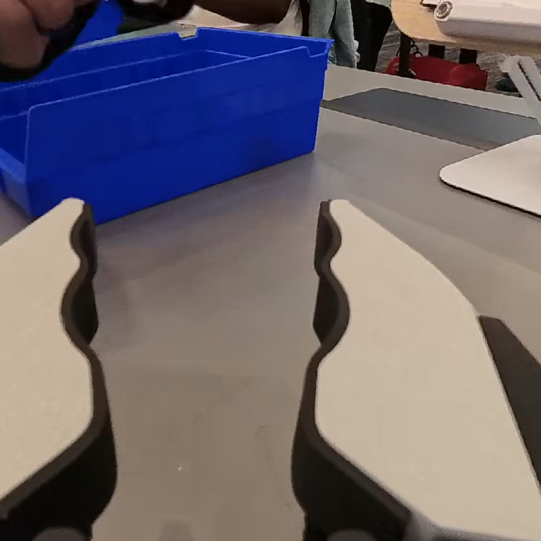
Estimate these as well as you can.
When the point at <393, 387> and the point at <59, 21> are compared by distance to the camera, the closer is the point at <393, 387>.
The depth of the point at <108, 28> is 96.8 cm.
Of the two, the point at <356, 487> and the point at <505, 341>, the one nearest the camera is the point at <356, 487>.
